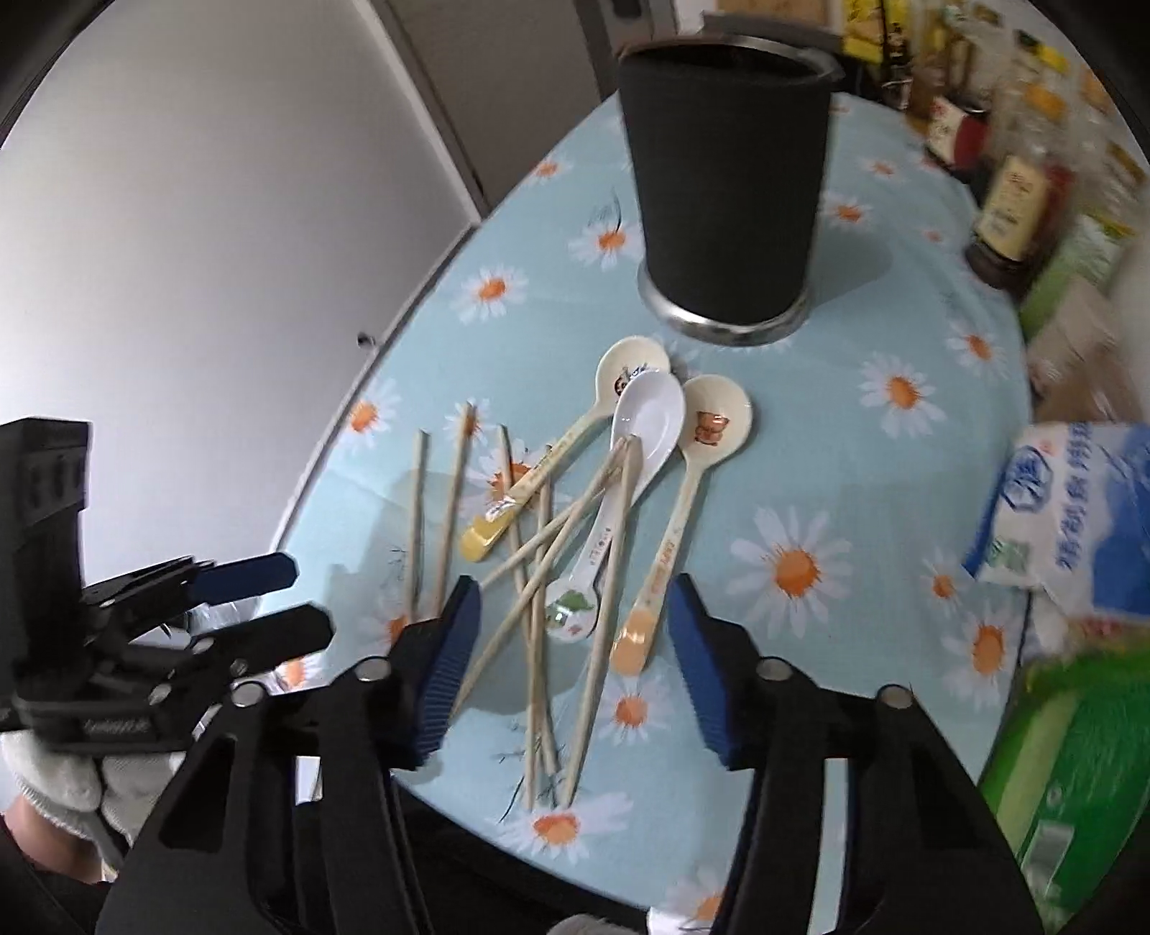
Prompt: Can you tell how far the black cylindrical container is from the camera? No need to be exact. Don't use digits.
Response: fourteen centimetres

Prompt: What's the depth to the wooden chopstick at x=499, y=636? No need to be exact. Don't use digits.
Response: twenty-two centimetres

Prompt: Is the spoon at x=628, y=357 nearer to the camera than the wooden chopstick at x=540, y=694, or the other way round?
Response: the wooden chopstick

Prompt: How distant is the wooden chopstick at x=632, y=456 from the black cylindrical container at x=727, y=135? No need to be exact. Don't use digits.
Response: seventeen centimetres

